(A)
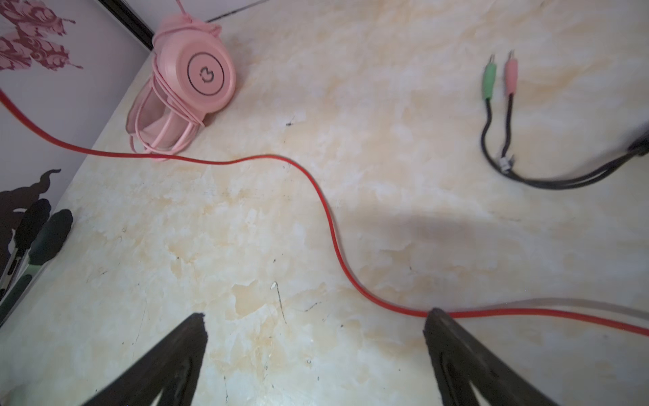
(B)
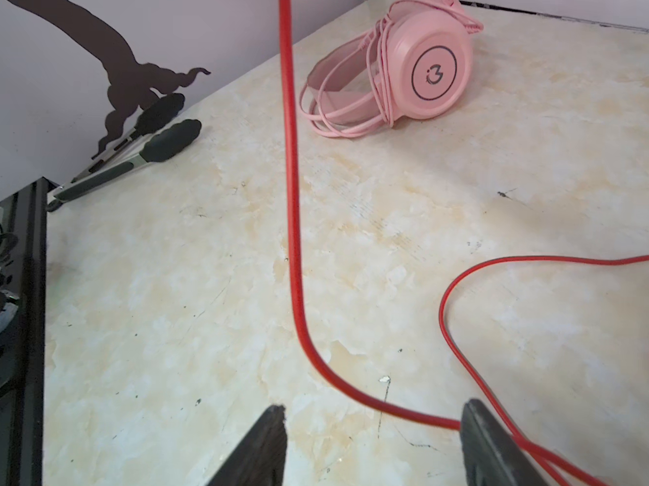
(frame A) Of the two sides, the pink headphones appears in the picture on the left.
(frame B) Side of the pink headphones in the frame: right.
